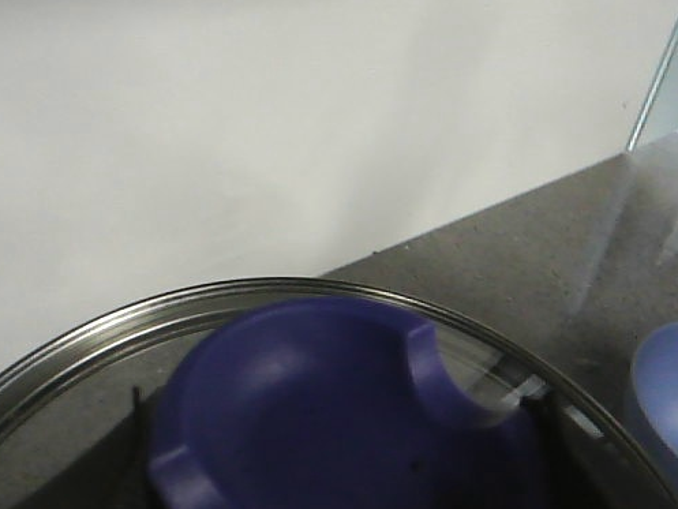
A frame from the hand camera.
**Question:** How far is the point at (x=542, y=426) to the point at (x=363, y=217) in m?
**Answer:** 0.434 m.

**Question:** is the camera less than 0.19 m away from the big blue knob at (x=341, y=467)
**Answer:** Yes.

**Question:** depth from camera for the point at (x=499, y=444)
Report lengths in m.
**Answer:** 0.103 m.

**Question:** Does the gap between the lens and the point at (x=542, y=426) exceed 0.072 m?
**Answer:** Yes.

